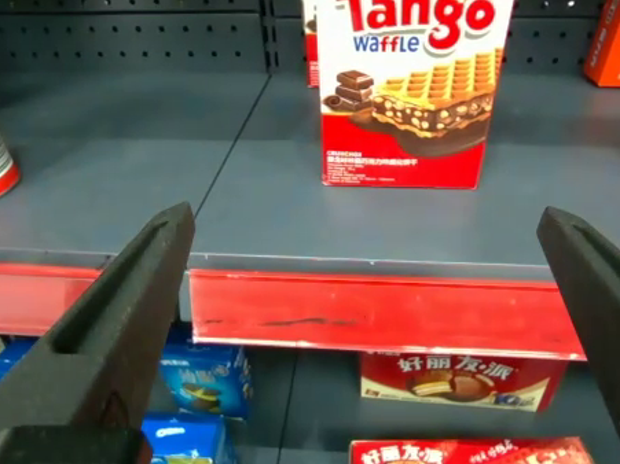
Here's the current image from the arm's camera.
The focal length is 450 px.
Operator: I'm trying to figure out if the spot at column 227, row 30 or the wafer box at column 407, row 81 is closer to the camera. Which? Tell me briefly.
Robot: Looks like the wafer box at column 407, row 81.
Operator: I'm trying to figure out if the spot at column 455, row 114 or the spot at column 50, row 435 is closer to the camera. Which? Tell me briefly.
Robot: Looks like the spot at column 50, row 435.
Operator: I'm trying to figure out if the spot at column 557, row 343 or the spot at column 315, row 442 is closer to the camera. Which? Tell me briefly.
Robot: Looks like the spot at column 557, row 343.
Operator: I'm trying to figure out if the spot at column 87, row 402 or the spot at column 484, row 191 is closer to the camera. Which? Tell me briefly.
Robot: Looks like the spot at column 87, row 402.
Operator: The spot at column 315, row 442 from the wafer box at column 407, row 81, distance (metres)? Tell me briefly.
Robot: Roughly 0.487 metres in a straight line.
